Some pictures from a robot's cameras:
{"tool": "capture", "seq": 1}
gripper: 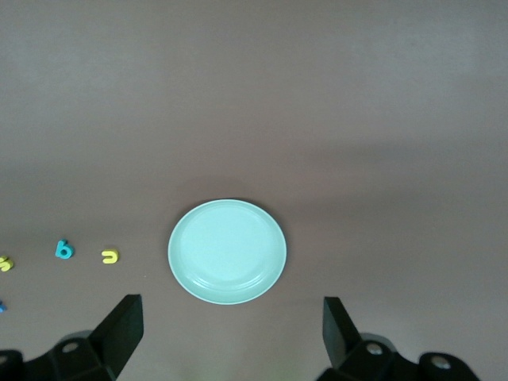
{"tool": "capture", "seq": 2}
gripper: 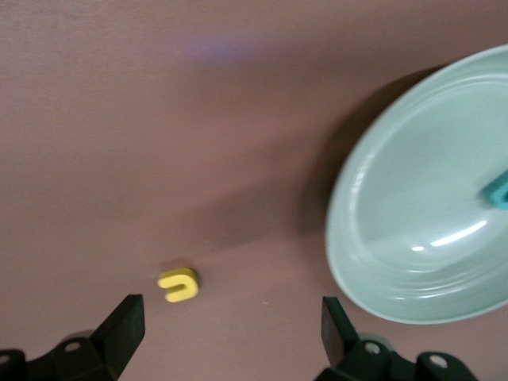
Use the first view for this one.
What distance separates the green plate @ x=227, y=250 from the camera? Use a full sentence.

The picture puts the green plate @ x=227, y=250 at a depth of 0.537 meters.

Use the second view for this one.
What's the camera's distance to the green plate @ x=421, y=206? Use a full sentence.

The green plate @ x=421, y=206 has a depth from the camera of 0.214 meters.

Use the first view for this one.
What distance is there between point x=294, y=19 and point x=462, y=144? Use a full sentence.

Point x=294, y=19 and point x=462, y=144 sit about 0.343 meters from each other.

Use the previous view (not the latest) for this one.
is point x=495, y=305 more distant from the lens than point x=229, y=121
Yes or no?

Yes

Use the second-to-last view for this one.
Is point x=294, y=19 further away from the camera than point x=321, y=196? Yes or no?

No

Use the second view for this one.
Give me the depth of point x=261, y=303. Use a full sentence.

Point x=261, y=303 lies at roughly 0.243 meters from the camera.

